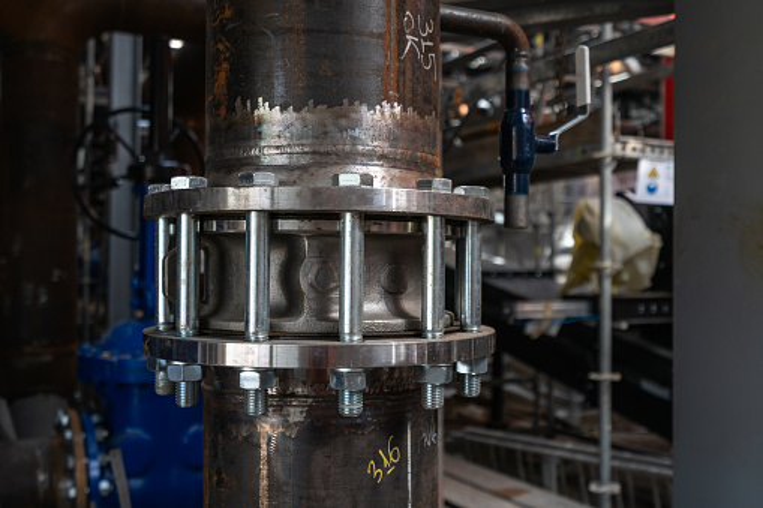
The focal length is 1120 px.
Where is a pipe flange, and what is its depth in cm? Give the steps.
Position in the image: (318, 351)
Endpoints: (144, 348), (492, 351)
Apparent span = sqrt((492 - 144)^2 + (351 - 348)^2) = 348 px
True span ≈ 40.7 cm
Depth = focal length * true span / apparent span = 1120 * 40.7 / 348 = 131.0 cm
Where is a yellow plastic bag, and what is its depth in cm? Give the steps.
Position in the image: (624, 249)
Endpoints: (570, 265), (657, 234)
Apparent span = sqrt((657 - 570)^2 + (265 - 234)^2) = 92 px
True span ≈ 31.9 cm
Depth = focal length * true span / apparent span = 1120 * 31.9 / 92 = 388.3 cm
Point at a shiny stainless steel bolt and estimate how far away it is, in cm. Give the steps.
Position in the image: (257, 291)
Endpoints: (257, 414), (260, 171)
Apparent span = sqrt((260 - 257)^2 + (414 - 171)^2) = 243 px
True span ≈ 28.5 cm
Depth = focal length * true span / apparent span = 1120 * 28.5 / 243 = 131.4 cm
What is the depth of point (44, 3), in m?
3.162
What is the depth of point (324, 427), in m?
1.414
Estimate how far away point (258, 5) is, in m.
1.411
